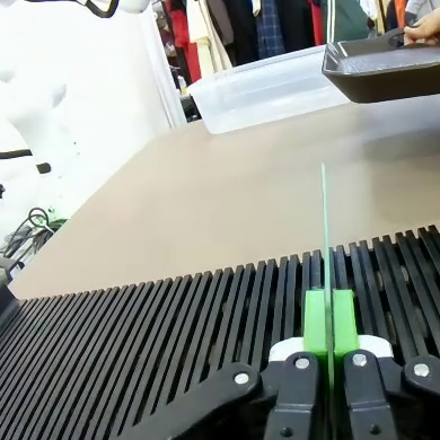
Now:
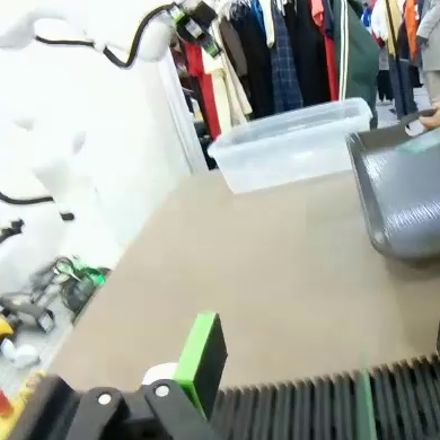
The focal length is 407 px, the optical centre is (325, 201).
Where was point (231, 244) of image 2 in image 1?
[205, 169]
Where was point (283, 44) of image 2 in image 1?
[269, 12]
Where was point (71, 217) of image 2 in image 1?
[48, 168]
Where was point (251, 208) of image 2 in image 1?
[228, 141]
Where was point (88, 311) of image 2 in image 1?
[52, 240]
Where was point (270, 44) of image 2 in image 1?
[256, 12]
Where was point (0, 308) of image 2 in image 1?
out of view
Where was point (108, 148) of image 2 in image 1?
[93, 120]
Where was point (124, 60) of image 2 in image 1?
[105, 9]
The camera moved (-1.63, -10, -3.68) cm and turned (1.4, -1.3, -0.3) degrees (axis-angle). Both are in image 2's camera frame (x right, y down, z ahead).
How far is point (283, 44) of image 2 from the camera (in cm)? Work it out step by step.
Match in image 1: (269, 12)
Lens distortion: too large to triangulate
Depth ≈ 180.5 cm
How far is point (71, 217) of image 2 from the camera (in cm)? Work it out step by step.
Match in image 1: (48, 168)
Lens distortion: too large to triangulate
Depth ≈ 85.8 cm
